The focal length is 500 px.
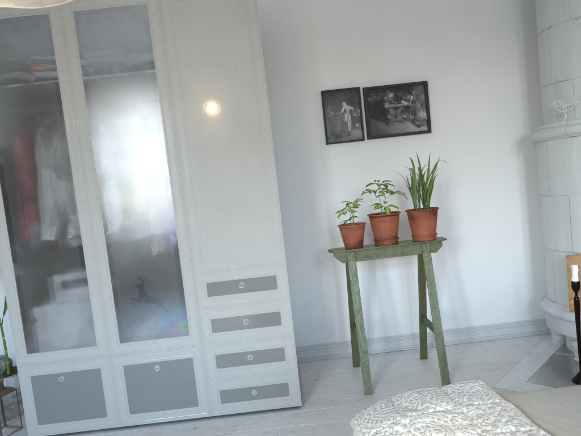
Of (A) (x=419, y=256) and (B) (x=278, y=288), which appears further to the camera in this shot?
(A) (x=419, y=256)

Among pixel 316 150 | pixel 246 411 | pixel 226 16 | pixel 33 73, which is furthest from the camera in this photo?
pixel 33 73

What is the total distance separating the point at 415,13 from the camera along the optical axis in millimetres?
3216

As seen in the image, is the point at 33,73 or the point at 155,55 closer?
the point at 155,55

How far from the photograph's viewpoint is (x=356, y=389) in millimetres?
2798

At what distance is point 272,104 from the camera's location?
3.24m

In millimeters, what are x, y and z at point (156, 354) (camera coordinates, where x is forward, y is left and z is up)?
(2597, 690, -657)

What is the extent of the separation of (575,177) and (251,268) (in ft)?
5.90

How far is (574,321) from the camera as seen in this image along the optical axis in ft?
9.11

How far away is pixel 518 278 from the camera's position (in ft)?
11.1

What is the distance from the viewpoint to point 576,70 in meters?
2.68

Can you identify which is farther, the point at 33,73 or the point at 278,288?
the point at 33,73

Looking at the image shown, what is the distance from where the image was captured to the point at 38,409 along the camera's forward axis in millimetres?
2608

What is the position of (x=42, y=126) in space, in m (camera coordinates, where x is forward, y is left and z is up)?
(5.29, 2.60, 1.06)

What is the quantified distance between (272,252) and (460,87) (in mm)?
1728

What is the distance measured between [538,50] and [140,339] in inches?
164

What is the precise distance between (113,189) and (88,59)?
1.44 metres

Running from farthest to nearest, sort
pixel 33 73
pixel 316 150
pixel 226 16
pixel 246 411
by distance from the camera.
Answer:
pixel 33 73
pixel 316 150
pixel 246 411
pixel 226 16

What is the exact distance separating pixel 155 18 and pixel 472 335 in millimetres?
2719

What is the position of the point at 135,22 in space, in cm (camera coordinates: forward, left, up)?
(544, 168, 221)

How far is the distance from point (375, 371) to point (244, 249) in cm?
116

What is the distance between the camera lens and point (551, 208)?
2.87 m

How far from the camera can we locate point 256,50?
248 centimetres
